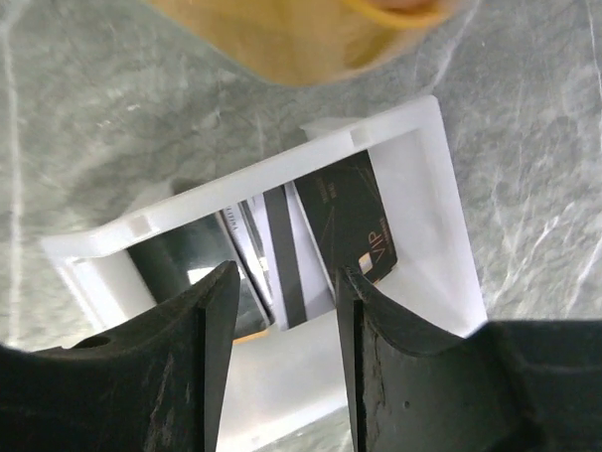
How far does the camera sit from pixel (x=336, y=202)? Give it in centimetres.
21.4 centimetres.
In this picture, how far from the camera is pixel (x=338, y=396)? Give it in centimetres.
18.0 centimetres.
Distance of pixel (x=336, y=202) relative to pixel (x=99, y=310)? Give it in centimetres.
12.9 centimetres.
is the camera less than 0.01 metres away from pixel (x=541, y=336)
No.
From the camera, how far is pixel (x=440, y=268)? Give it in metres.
0.194 metres.
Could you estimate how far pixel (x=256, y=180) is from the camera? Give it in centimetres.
14.5 centimetres.
